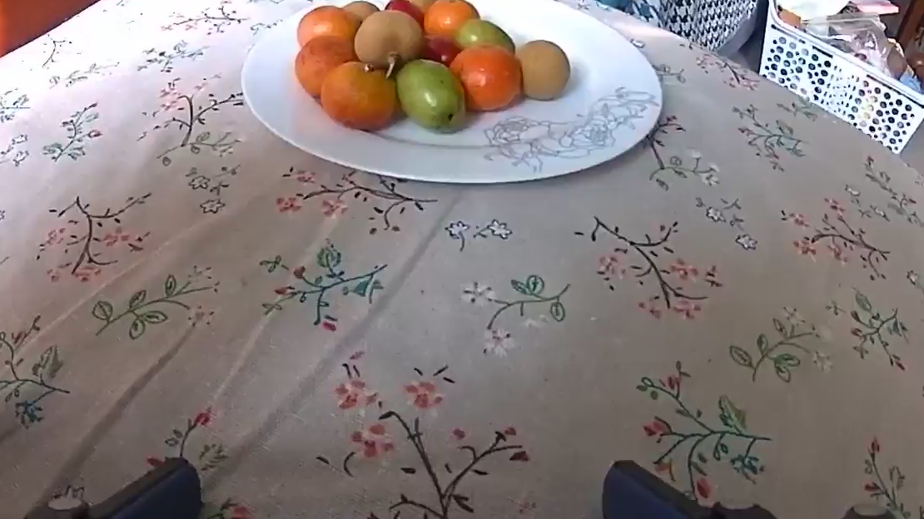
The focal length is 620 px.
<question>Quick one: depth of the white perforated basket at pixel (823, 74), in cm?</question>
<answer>Approximately 93 centimeters.</answer>
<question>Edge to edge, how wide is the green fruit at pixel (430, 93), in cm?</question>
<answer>3 centimeters</answer>
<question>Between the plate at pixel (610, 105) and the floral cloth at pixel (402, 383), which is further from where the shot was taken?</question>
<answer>It's the plate.</answer>
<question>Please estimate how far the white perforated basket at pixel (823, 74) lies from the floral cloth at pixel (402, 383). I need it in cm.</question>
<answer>Close to 121 centimeters.</answer>
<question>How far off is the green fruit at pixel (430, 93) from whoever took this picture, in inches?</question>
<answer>I'd estimate 10 inches.</answer>
